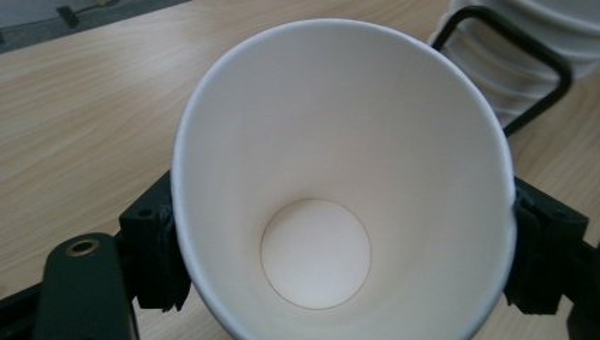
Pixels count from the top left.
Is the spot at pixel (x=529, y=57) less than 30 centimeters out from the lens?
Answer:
yes
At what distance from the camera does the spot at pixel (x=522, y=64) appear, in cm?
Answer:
15.6 centimeters
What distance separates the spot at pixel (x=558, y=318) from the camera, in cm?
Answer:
21.1 centimeters
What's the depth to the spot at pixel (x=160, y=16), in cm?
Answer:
31.2 centimeters
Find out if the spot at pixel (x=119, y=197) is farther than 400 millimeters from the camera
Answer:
no
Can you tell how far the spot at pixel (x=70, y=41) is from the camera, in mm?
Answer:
274 millimeters
